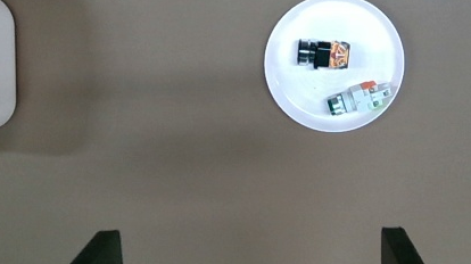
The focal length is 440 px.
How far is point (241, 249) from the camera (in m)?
0.657
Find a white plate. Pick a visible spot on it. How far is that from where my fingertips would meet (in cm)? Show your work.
Where the fingertips would meet: pixel (251, 237), depth: about 16.4 cm
White plate: pixel (335, 17), depth: about 58.6 cm
Ahead = object depth - fingertip depth = 58.6 - 16.4 = 42.2 cm
Right of the fingertips: about 8.4 cm
Down from the fingertips: about -13.9 cm
Distance = sqrt(ahead^2 + right^2 + down^2) = sqrt(42.2^2 + 8.4^2 + (-13.9)^2) = 45.2 cm
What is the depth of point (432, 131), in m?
0.607
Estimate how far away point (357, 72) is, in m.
0.597
